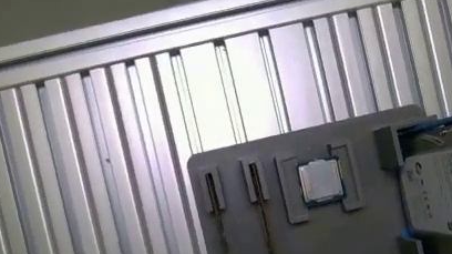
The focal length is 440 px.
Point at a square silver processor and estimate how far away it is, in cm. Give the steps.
Position in the image: (320, 176)
Opposite edges: (316, 159), (325, 202)
Apparent span = √((325 - 316)² + (202 - 159)²) = 44 px
Actual span ≈ 3.6 cm
Depth = focal length × actual span / apparent span = 440 × 3.6 / 44 = 36.0 cm
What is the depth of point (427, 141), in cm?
30.9
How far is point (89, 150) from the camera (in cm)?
37.7
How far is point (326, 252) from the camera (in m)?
0.372
